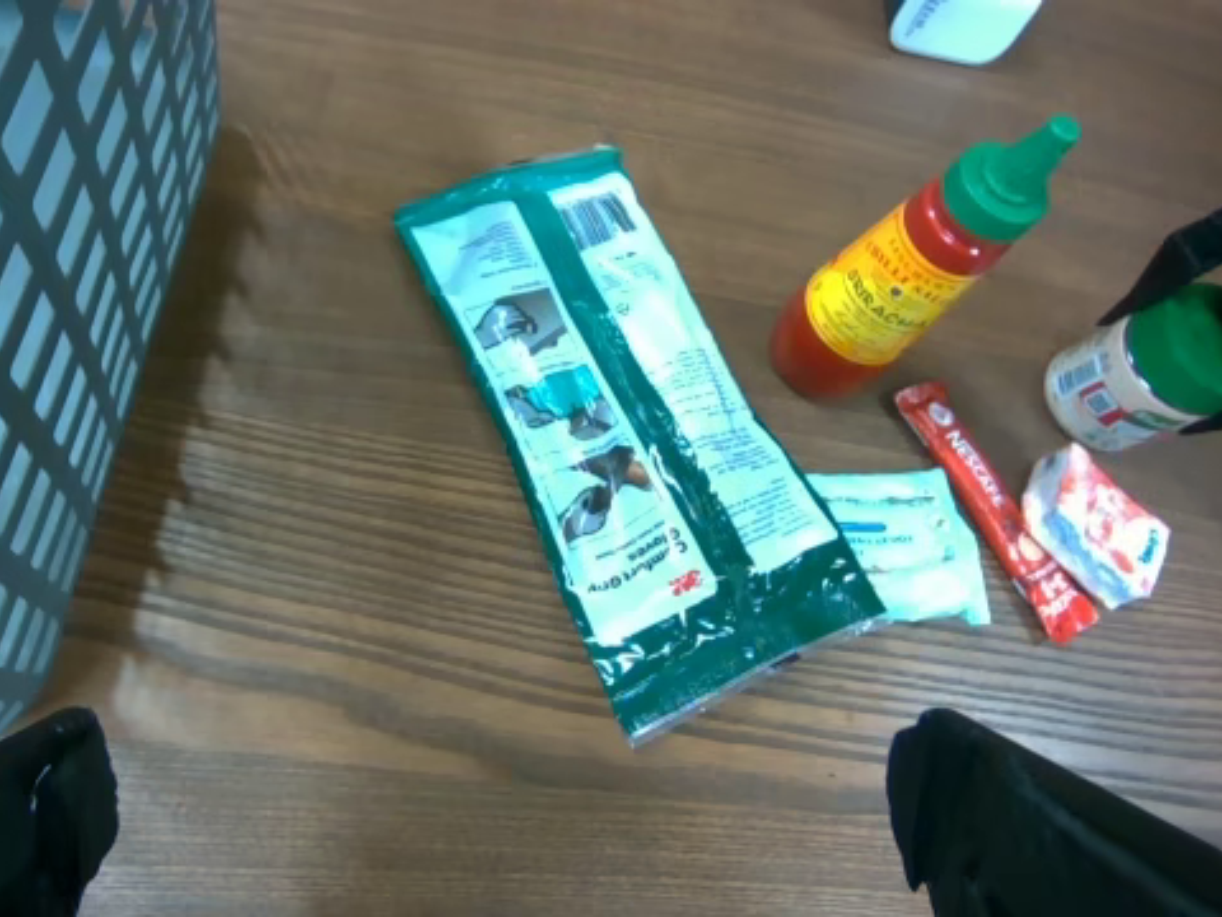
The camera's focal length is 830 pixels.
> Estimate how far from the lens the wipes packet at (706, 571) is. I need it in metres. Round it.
Roughly 0.38 m from the viewpoint.
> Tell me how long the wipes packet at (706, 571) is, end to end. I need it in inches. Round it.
around 12 in
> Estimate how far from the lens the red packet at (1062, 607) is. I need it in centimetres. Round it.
I'd estimate 43 cm.
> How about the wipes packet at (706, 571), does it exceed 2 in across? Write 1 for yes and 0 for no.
1
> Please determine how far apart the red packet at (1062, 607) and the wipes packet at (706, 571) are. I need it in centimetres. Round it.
It's about 21 cm.
